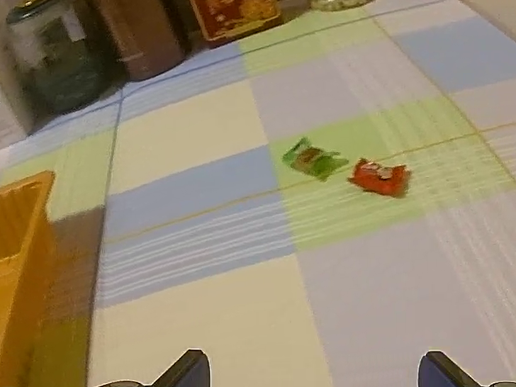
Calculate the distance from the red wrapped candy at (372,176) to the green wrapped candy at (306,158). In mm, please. It's about 68 mm.
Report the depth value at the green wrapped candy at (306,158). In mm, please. I'd say 442 mm.
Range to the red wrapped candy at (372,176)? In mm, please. The red wrapped candy at (372,176) sits about 401 mm away.
